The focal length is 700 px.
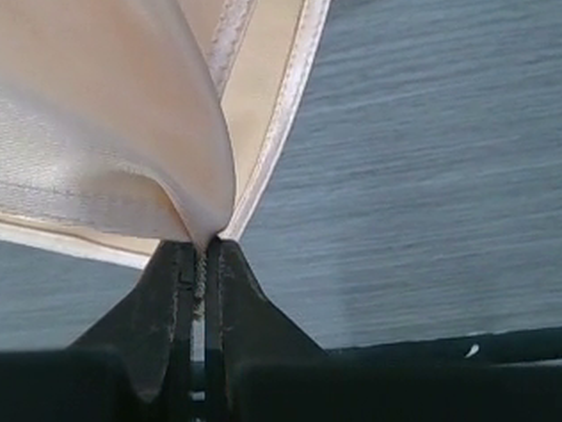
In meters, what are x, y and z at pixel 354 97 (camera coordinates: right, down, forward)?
(0.023, -0.036, 0.218)

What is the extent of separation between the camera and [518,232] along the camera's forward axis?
0.256 m

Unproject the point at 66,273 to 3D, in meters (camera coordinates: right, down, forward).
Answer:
(-0.083, 0.024, 0.264)

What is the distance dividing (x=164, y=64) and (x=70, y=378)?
0.129m

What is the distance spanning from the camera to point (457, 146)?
9.12 inches

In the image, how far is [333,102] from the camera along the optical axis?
21.9 cm

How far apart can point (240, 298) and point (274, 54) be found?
0.089m

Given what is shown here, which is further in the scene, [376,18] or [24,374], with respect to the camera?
[376,18]

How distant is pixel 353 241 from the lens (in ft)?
0.844

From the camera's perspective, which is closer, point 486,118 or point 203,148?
point 203,148

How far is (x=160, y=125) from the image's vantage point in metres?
0.155

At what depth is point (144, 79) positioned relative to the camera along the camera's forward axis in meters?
0.155

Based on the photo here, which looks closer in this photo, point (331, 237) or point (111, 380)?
point (111, 380)

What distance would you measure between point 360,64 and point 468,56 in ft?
0.105

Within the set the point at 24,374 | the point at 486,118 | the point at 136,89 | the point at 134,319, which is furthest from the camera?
the point at 486,118

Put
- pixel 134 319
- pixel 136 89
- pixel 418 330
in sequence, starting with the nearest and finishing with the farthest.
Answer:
pixel 134 319
pixel 136 89
pixel 418 330

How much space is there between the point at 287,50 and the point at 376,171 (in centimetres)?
7.4

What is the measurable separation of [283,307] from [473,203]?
0.083 metres

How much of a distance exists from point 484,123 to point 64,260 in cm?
15.7

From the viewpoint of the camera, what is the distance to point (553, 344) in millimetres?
309

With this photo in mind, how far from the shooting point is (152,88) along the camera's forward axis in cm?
15.5

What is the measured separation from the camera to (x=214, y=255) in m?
0.126

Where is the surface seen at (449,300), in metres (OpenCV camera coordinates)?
(0.064, 0.034, 0.278)
